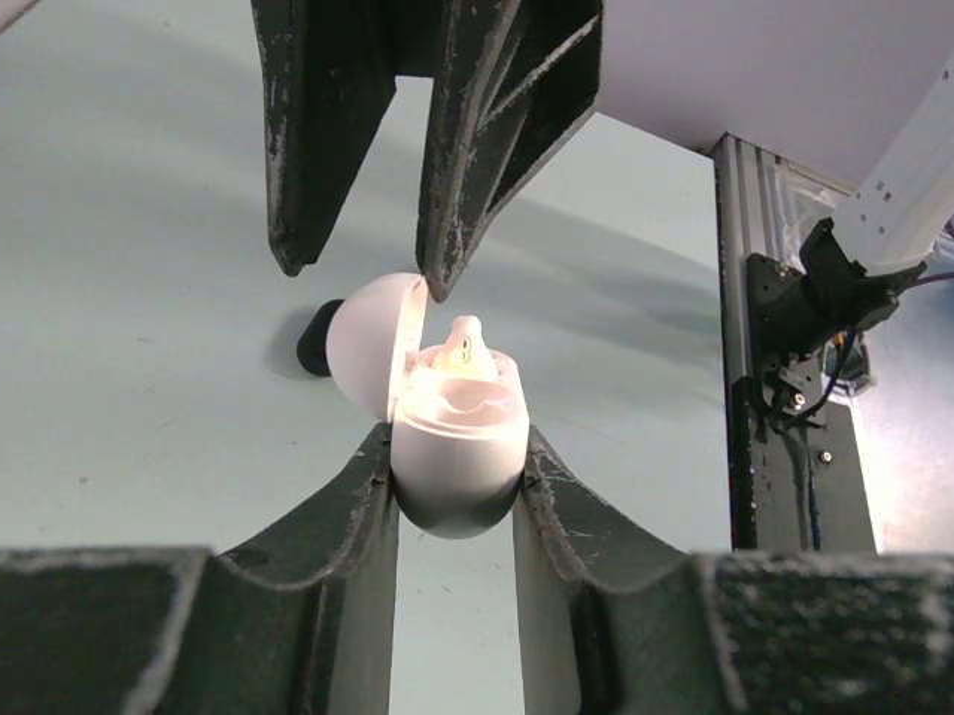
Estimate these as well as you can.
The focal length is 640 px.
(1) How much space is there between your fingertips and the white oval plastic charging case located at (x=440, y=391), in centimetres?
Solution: 3.6 centimetres
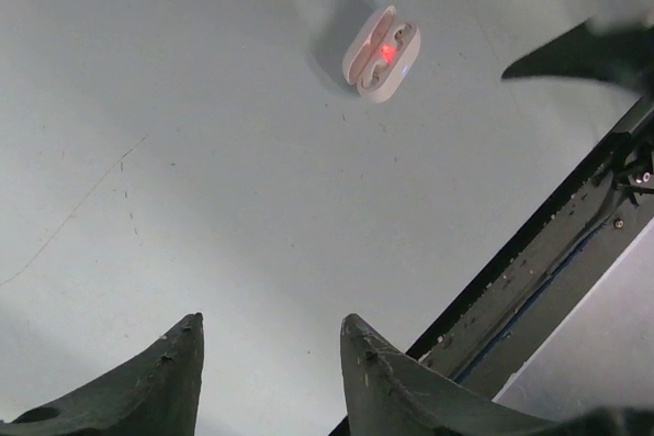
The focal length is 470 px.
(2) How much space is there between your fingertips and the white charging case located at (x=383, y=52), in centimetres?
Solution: 28.5 centimetres
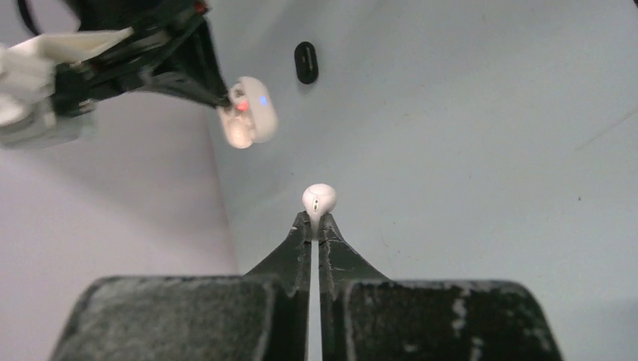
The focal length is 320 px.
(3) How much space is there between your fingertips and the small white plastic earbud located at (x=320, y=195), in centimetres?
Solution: 1.3 centimetres
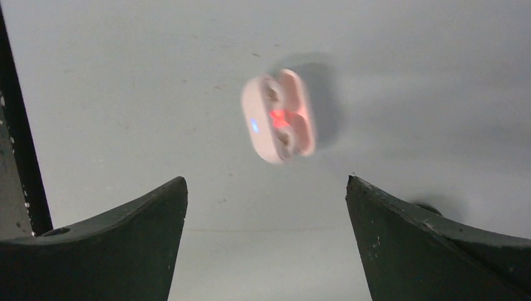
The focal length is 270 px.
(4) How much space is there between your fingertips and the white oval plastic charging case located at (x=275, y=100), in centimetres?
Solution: 7.3 centimetres
